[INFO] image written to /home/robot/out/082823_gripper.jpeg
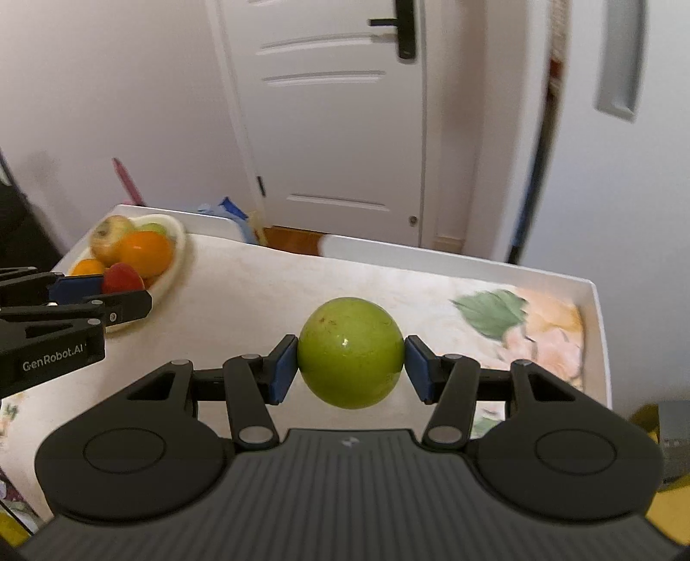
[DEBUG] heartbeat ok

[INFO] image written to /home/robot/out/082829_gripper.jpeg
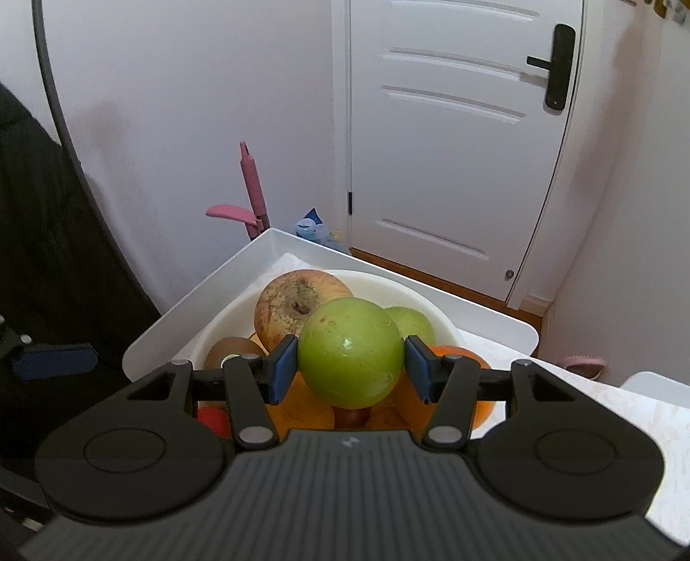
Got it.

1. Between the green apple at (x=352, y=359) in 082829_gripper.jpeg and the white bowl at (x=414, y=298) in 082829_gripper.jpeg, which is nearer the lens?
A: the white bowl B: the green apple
B
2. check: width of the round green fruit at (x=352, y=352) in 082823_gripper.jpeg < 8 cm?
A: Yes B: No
A
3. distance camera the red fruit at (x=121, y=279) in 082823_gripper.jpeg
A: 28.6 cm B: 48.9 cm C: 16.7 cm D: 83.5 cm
C
